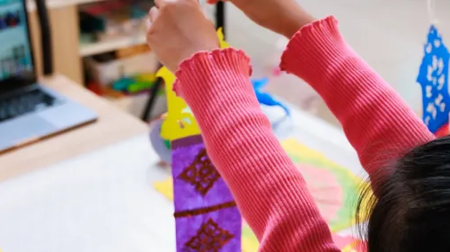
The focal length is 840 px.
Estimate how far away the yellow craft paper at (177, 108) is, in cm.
92.8
